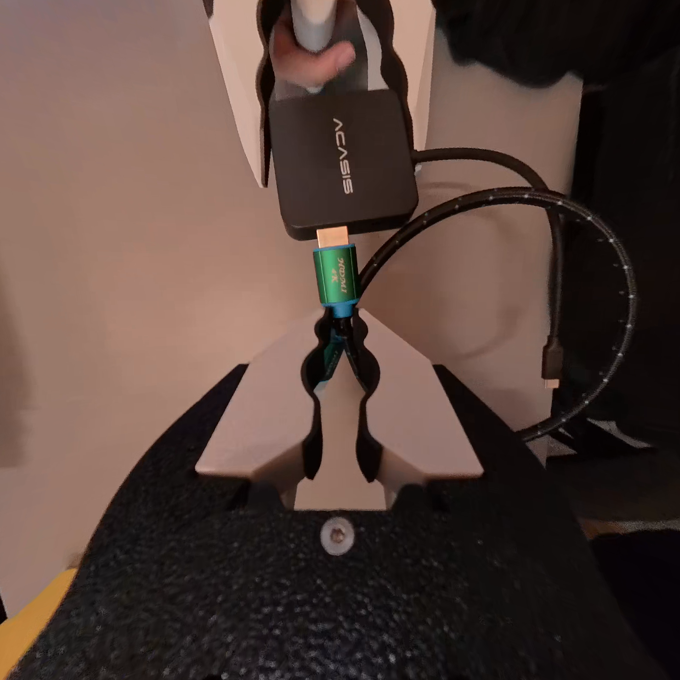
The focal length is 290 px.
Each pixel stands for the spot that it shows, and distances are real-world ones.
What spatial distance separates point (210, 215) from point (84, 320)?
0.485ft

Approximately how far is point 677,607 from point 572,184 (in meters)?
0.326

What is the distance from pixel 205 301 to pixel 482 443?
0.252 metres

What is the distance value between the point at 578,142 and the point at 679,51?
0.267 ft

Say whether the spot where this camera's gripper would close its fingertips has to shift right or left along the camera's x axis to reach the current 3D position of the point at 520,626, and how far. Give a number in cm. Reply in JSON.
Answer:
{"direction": "right", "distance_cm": 2.6}

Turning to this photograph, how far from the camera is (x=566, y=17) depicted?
19.9 centimetres

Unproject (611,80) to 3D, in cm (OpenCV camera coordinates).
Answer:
(22.5, -21.5, 23.7)

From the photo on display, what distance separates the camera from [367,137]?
0.421 feet

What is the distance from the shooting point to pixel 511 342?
28.0 cm

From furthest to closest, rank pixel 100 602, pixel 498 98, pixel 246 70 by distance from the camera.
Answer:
pixel 498 98 → pixel 246 70 → pixel 100 602

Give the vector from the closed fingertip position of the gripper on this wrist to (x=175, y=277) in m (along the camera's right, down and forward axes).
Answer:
(-0.146, -0.041, 0.101)

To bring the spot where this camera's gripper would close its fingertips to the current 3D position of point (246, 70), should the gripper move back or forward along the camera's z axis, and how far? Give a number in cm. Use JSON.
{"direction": "back", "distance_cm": 3.1}

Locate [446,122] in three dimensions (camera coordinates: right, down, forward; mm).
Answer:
(91, -185, 243)

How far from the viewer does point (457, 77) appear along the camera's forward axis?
23.7 centimetres

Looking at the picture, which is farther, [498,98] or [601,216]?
[498,98]

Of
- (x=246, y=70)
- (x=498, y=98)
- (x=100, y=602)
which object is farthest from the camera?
(x=498, y=98)

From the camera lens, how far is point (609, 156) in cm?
20.7

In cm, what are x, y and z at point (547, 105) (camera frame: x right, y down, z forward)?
(17.7, -20.1, 24.4)

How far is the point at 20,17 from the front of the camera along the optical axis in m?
0.215

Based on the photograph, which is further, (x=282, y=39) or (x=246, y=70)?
(x=282, y=39)

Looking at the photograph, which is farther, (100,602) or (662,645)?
(662,645)

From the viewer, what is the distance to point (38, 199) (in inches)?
9.31

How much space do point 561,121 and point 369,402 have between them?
322 mm

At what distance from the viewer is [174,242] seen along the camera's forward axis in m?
0.248

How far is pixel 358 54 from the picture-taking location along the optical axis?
24.2 cm

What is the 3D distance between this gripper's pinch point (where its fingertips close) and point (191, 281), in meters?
0.171
